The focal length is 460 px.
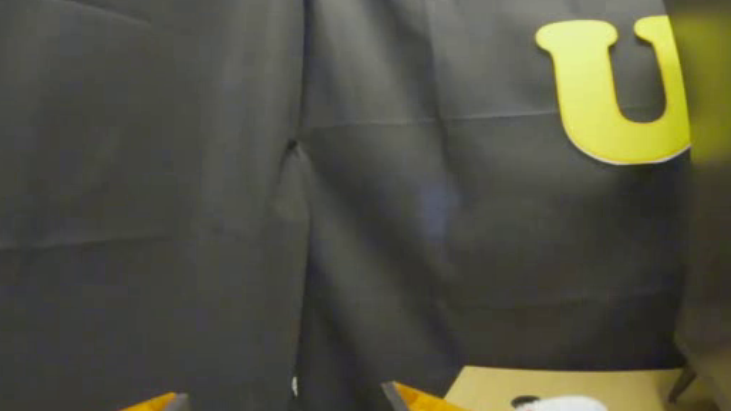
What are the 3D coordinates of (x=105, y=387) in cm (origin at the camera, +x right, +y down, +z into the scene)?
(-37.0, 32.4, 55.1)

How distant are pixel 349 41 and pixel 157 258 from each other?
67.0cm

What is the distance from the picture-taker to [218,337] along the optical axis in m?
0.756

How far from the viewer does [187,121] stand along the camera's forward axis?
720 millimetres

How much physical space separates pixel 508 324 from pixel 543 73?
0.577m

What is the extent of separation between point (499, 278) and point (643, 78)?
535mm

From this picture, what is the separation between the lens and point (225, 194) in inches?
31.19

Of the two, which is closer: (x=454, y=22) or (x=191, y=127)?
(x=191, y=127)

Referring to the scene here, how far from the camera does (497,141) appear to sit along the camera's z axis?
0.870 m

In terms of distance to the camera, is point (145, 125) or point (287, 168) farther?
point (287, 168)

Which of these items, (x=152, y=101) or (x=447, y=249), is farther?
(x=447, y=249)

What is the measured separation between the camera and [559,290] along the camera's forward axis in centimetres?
84.5

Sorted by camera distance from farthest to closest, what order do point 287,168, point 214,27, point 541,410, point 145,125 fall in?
point 287,168
point 214,27
point 145,125
point 541,410

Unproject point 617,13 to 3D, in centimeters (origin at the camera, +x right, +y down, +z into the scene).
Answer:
(55.0, -42.6, 76.7)

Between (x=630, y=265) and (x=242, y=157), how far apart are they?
0.802 metres

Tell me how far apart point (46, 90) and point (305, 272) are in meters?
0.669

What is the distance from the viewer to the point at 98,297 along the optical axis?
560 millimetres

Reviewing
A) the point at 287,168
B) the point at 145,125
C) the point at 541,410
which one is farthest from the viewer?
the point at 287,168

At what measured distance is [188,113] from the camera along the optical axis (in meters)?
0.725

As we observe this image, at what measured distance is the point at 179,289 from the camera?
689mm

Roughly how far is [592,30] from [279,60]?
68.5 centimetres

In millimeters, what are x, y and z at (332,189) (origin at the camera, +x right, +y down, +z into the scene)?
(-70, -37, 963)

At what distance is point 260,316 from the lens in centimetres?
85.5
